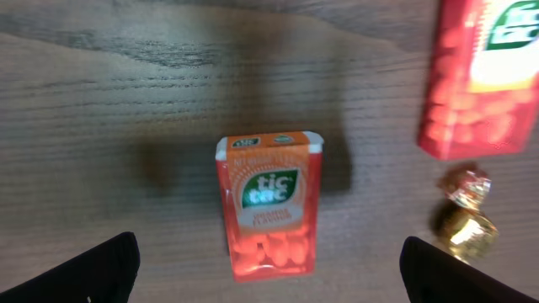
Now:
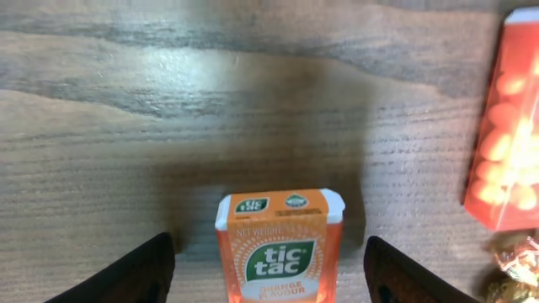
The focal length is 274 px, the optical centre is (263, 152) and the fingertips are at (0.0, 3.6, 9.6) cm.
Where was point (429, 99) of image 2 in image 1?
[390, 53]
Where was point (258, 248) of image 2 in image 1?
[252, 177]
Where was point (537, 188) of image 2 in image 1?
[473, 125]
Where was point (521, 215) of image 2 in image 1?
[463, 148]
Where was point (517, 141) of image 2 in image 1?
[457, 87]
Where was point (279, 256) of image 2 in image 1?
[269, 184]
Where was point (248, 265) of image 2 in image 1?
[244, 192]
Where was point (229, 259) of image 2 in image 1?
[227, 188]
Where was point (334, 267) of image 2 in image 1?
[316, 197]
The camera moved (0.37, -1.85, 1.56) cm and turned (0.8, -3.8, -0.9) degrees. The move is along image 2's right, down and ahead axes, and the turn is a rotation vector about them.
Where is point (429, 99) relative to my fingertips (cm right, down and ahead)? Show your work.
Same point in image 1: (390, 53)
Lens distortion: small
Corrected for the turn = (390, 53) rotated by (-0.8, 3.8, 0.9) degrees = (414, 56)
Parallax in y = 56 - 99 = -43 px
Pixels from centre = 56 - 152 = -96 px
Depth = (focal length * move down - pixels from centre * move ahead) / parallax = (274 * (-1.85) - (-96) * 1.56) / (-43) = (-506.9 - (-149.76)) / (-43) = -357.14 / (-43) = 8.3 cm
Right of the camera = (x - centre x) * depth / focal length = (429 - 263) * 8.3 / 274 = 5.0 cm
Down from the camera = (y - centre y) * depth / focal length = (99 - 152) * 8.3 / 274 = -1.6 cm
Offset = (right, down, depth) - fingertips = (5.0, -1.6, 8.3) - (0.0, 3.6, 9.6) = (5.0, -5.2, -1.3) cm
Would the fingertips close on that exact spot? no
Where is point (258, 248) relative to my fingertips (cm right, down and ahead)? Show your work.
Same point in image 1: (252, 177)
Lens distortion: small
Corrected for the turn = (252, 177) rotated by (-0.8, 3.8, 0.9) degrees = (270, 181)
Parallax in y = 181 - 248 = -67 px
Pixels from centre = 181 - 152 = 29 px
Depth = (focal length * move down - pixels from centre * move ahead) / parallax = (274 * (-1.85) - 29 * 1.56) / (-67) = (-506.9 - 45.24) / (-67) = -552.14 / (-67) = 8.2 cm
Right of the camera = (x - centre x) * depth / focal length = (258 - 263) * 8.2 / 274 = -0.1 cm
Down from the camera = (y - centre y) * depth / focal length = (248 - 152) * 8.2 / 274 = 2.9 cm
Offset = (right, down, depth) - fingertips = (-0.1, 2.9, 8.2) - (0.0, 3.6, 9.6) = (-0.1, -0.7, -1.4) cm
Would the fingertips close on that exact spot? maybe
